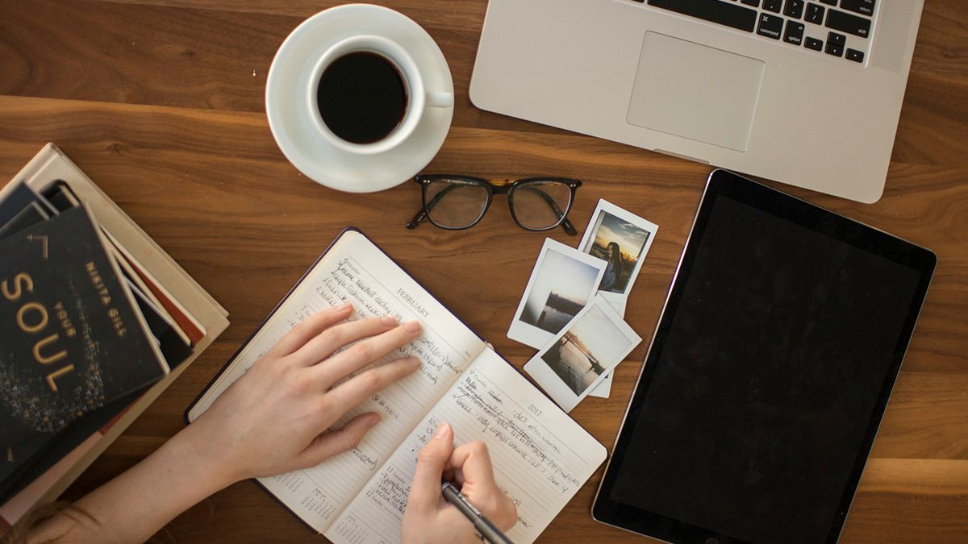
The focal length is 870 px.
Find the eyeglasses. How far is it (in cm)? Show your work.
Location: (480, 196)
Opposite edges: (424, 200), (571, 201)
Span in pixels = √((571 - 424)² + (201 - 200)²) = 147 px
Actual span ≈ 12.3 cm
Distance from the camera = focal length · actual span / span in pixels = 870 · 12.3 / 147 = 72.8 cm
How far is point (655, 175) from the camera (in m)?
0.74
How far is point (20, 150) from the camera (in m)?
0.67
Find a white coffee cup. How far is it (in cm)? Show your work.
Location: (408, 81)
Opposite edges: (310, 76), (449, 106)
Span in pixels = √((449 - 310)² + (106 - 76)²) = 142 px
Actual span ≈ 10.4 cm
Distance from the camera = focal length · actual span / span in pixels = 870 · 10.4 / 142 = 63.7 cm
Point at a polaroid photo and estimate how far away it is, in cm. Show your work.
Location: (582, 353)
Opposite edges: (545, 391), (620, 317)
Span in pixels = √((620 - 545)² + (391 - 317)²) = 105 px
Actual span ≈ 9.0 cm
Distance from the camera = focal length · actual span / span in pixels = 870 · 9.0 / 105 = 74.6 cm
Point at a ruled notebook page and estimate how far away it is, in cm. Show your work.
Location: (392, 402)
Opposite edges: (310, 524), (392, 263)
Span in pixels = √((392 - 310)² + (524 - 263)²) = 274 px
Actual span ≈ 22.5 cm
Distance from the camera = focal length · actual span / span in pixels = 870 · 22.5 / 274 = 71.4 cm
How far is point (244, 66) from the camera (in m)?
0.69
